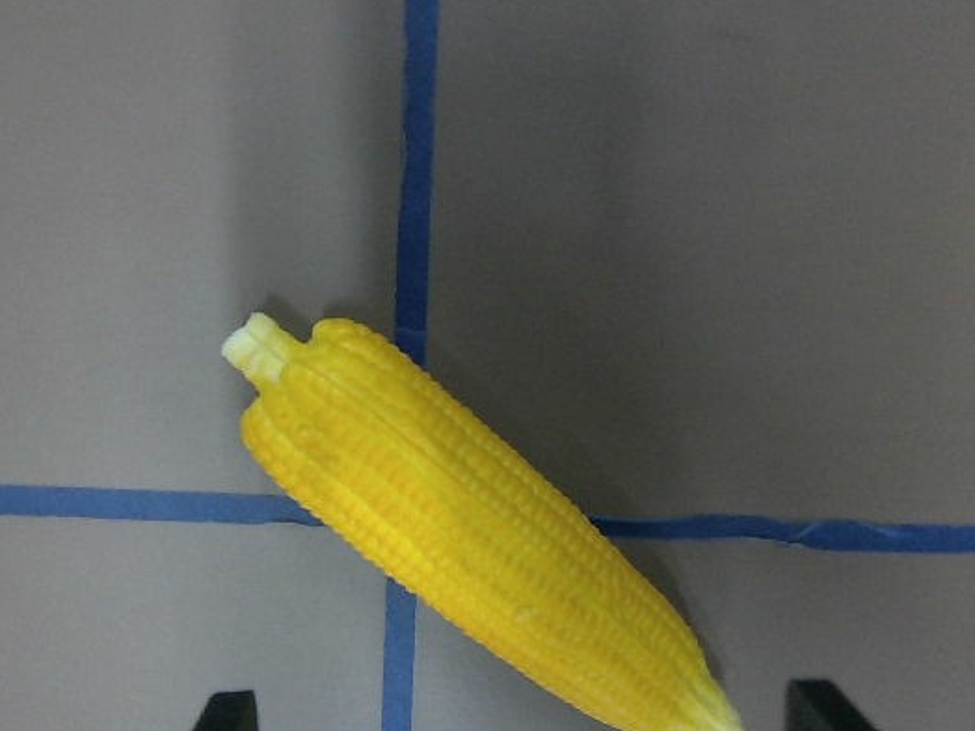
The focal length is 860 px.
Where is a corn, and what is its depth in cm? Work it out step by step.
Position in the image: (350, 425)
Opposite edges: (434, 607), (542, 476)
Size in pixels = sqrt((542 - 434)^2 + (607 - 476)^2) = 170 px
Physical size: about 4.8 cm
Distance = focal length * physical size / size in pixels = 860 * 4.8 / 170 = 24.3 cm
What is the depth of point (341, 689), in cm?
29.0
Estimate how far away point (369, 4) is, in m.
0.260
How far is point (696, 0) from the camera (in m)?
0.265
